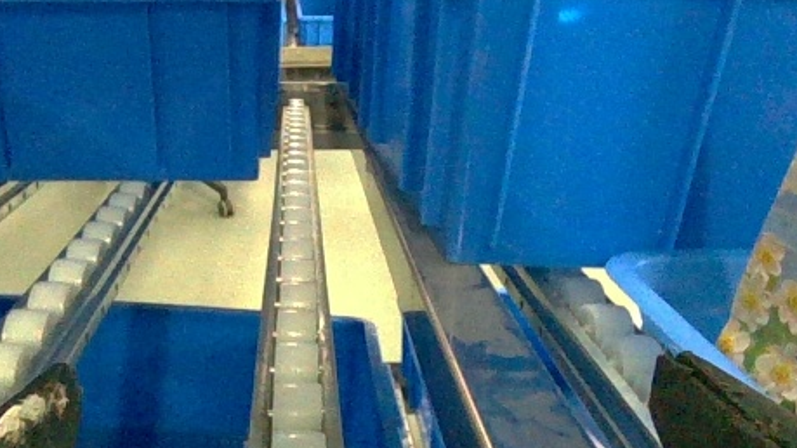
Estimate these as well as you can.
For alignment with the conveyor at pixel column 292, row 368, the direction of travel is left.
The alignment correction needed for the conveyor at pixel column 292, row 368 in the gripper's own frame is 1.9 centimetres to the left and 16.2 centimetres down.
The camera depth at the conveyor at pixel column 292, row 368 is 34.0 centimetres.
